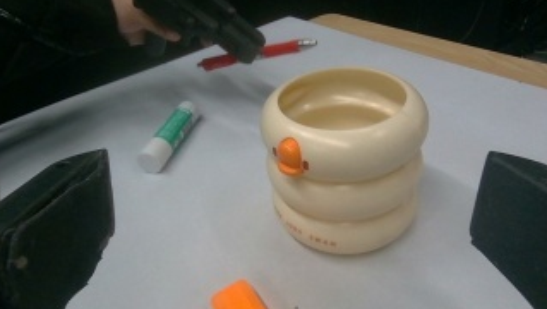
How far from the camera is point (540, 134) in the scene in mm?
332

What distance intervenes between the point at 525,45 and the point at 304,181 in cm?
190.1

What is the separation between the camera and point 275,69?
0.504m

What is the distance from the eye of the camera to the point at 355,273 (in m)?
0.247

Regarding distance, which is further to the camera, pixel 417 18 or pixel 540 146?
pixel 417 18

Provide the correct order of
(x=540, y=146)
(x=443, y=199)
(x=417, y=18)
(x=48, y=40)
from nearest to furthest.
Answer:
(x=443, y=199), (x=540, y=146), (x=48, y=40), (x=417, y=18)

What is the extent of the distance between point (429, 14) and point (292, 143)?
1.509m

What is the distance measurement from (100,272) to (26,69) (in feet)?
0.752

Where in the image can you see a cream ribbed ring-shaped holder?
[345,155]

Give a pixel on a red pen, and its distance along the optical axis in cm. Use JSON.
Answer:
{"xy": [273, 50], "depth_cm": 34.5}

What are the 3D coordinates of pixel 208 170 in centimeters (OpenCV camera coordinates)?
(-6.2, 1.5, 35.0)

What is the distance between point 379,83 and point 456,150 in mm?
122

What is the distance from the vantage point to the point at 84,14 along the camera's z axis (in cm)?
35.7

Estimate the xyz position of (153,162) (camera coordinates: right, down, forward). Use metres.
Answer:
(-0.113, 0.007, 0.346)

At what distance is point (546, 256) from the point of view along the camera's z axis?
7.3cm

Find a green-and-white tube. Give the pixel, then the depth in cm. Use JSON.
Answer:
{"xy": [168, 134], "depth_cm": 36.4}

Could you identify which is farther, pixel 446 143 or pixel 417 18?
pixel 417 18

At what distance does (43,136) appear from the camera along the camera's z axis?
17.33 inches

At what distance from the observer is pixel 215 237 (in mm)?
285

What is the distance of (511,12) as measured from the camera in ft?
5.115
